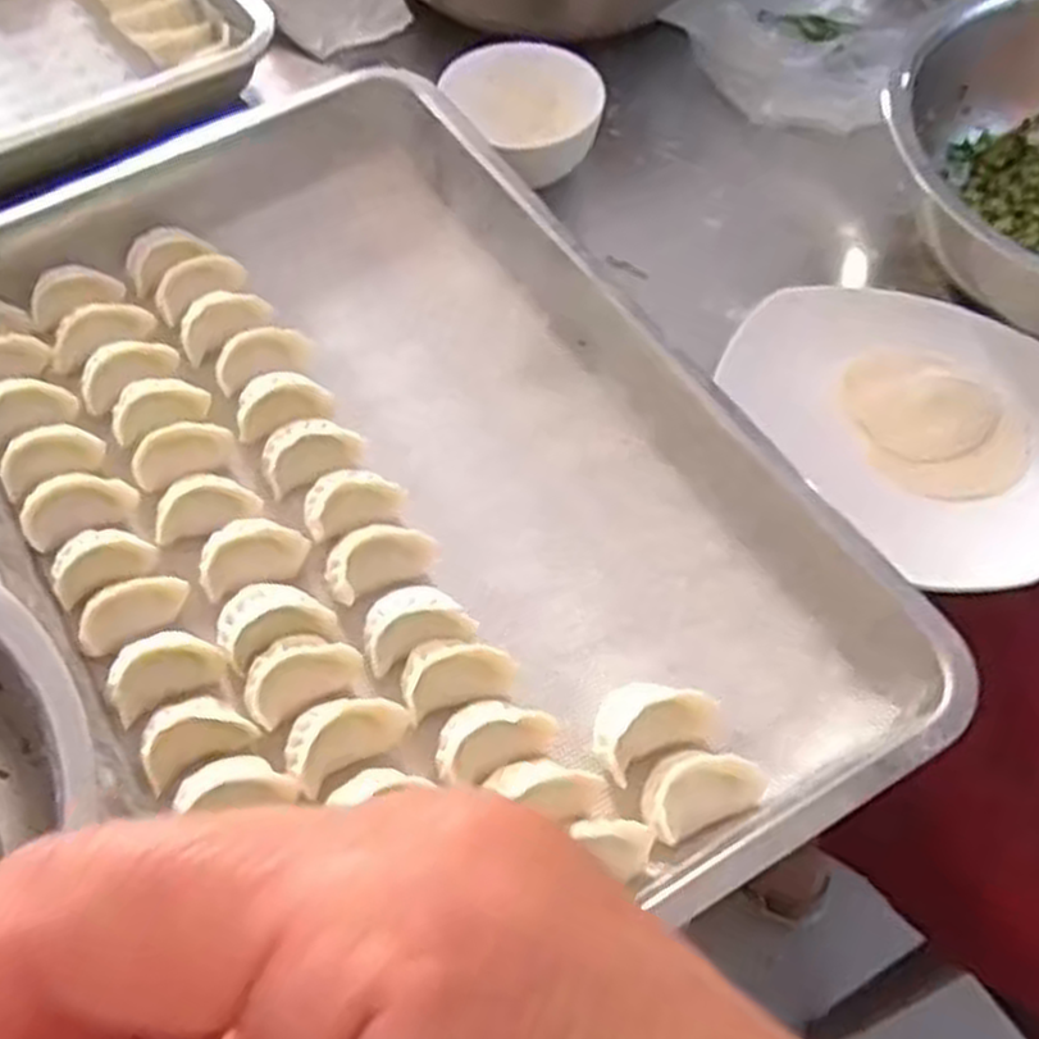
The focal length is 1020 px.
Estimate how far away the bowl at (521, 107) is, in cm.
61.9
